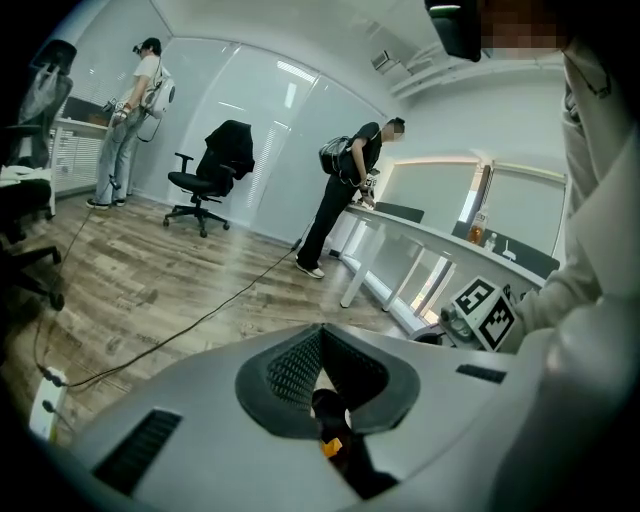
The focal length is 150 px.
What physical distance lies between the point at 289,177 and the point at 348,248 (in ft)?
4.520

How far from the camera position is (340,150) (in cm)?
114.7

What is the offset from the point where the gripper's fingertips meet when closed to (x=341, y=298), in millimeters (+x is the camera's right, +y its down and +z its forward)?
(165, 334, 1139)

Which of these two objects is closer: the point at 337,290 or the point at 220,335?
the point at 220,335

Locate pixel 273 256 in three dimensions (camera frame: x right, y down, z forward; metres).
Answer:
(-0.469, 0.032, 1.438)

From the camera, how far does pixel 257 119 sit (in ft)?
4.339

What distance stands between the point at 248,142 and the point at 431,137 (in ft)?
6.871

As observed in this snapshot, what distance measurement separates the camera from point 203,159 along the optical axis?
3.980 feet

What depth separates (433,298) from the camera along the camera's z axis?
1158mm

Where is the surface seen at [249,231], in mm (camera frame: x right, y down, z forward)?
(-900, -274, 1771)

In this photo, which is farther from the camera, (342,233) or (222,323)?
(342,233)

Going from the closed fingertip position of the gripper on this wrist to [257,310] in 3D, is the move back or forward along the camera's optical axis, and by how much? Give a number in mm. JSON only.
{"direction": "forward", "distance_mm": 631}

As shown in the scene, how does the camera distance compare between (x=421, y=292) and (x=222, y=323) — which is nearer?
(x=222, y=323)

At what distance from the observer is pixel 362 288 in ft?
5.295

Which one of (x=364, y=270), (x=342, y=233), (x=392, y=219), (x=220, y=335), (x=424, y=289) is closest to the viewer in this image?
(x=220, y=335)

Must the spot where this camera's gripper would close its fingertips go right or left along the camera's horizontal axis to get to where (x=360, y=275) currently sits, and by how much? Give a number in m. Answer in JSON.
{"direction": "right", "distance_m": 0.276}

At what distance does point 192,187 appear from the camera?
947 mm

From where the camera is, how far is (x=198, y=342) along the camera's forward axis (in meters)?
0.430

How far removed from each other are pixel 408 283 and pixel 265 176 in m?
2.007

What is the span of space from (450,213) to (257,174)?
2.117 meters

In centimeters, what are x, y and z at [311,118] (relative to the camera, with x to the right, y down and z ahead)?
(-12.2, -167.8, 149.7)

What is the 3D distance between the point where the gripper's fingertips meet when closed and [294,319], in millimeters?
782

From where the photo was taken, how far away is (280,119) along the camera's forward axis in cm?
140.2

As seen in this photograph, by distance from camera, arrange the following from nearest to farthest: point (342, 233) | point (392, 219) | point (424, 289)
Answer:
point (392, 219)
point (424, 289)
point (342, 233)

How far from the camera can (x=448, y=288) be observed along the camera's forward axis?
42.57 inches

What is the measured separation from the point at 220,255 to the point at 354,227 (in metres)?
1.855

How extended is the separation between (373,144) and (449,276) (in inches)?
53.57
